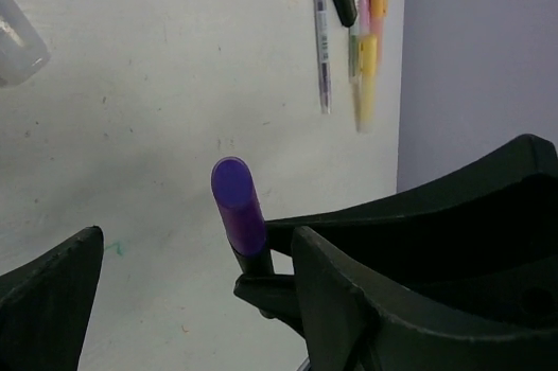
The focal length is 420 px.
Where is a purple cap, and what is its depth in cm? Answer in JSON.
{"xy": [239, 204], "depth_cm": 14.9}
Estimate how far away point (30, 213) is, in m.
0.187
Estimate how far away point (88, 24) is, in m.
0.201
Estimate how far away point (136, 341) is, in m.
0.249
